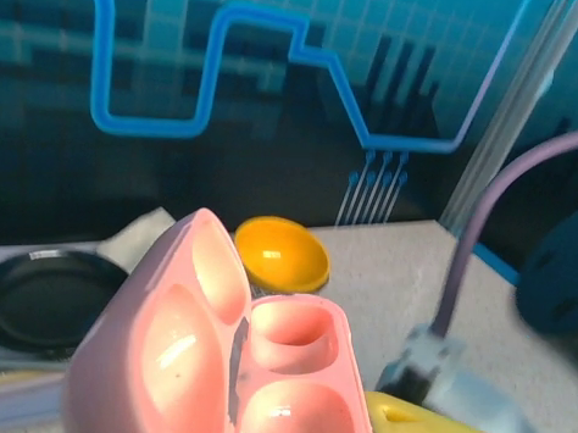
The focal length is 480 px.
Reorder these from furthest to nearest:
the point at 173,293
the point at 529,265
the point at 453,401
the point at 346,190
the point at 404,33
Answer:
1. the point at 346,190
2. the point at 404,33
3. the point at 453,401
4. the point at 529,265
5. the point at 173,293

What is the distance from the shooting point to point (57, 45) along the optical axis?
45.1 centimetres

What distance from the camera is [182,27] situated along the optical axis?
19.64 inches

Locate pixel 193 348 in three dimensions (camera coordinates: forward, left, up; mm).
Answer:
(69, 14, -19)

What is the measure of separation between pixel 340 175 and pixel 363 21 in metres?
0.220

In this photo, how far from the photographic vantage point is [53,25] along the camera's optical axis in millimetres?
440

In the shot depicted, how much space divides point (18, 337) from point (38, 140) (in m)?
0.199

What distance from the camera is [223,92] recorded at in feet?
1.838

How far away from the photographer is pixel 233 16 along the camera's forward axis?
1.705ft

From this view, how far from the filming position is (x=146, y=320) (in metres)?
0.055

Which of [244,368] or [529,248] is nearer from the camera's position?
[244,368]

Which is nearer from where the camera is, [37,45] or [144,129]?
[37,45]

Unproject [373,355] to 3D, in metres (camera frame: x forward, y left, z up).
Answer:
(0.537, -0.098, -0.160)

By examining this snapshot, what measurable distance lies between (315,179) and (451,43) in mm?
277

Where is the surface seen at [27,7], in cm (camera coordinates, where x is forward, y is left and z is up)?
(42.4, 22.9, 18.3)

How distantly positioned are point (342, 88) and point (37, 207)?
40.2cm

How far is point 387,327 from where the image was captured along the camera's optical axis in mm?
588

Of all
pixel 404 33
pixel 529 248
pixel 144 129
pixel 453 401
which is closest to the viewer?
pixel 453 401

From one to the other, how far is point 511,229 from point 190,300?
2.886 feet

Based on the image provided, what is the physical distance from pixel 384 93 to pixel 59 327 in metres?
0.511

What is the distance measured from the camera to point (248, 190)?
0.658 m

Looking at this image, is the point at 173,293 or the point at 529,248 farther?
the point at 529,248

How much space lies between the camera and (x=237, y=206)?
0.663m
